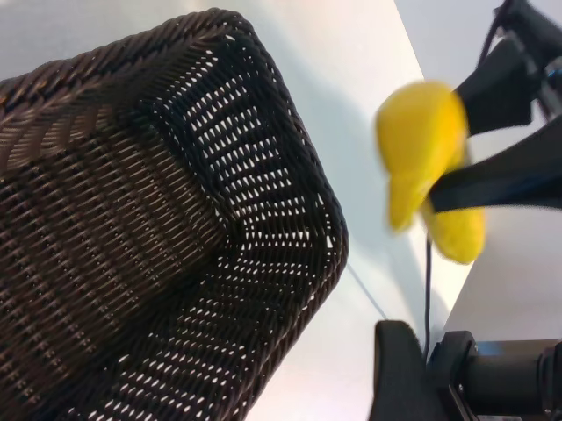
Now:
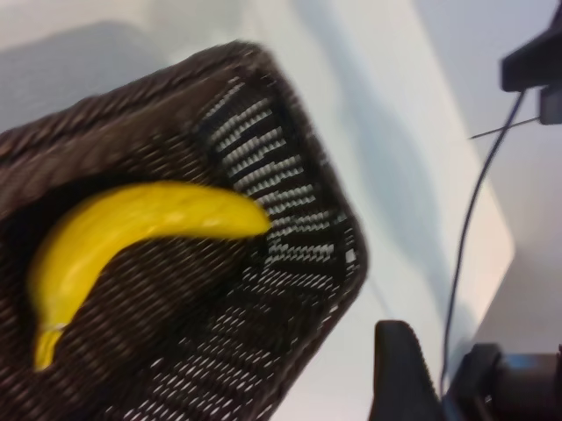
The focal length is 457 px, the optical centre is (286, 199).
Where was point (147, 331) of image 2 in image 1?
[112, 325]
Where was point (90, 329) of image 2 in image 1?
[49, 322]
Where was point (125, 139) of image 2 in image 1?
[87, 115]
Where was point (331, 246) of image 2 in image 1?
[309, 233]
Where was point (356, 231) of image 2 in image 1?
[334, 216]
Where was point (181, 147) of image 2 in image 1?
[151, 127]
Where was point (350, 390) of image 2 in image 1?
[325, 382]
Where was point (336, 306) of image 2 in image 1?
[314, 295]
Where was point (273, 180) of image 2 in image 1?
[246, 164]
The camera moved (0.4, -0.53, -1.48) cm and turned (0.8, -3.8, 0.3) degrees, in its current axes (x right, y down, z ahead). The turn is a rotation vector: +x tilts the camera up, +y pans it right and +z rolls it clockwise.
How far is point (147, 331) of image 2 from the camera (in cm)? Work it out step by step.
In image 1: (112, 325)
Lens distortion: small
Corrected for the turn = (112, 325) rotated by (-0.8, 3.8, -0.3) degrees = (146, 330)
Shift in x = 146 - 147 = -1 px, too small to triangulate
Depth by eye ≈ 27.0 cm
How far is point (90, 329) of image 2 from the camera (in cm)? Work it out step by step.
In image 1: (49, 322)
Lens distortion: small
Corrected for the turn = (49, 322) rotated by (-0.8, 3.8, -0.3) degrees = (86, 326)
Shift in x = 86 - 90 = -4 px, too small to triangulate
Depth by eye ≈ 24.7 cm
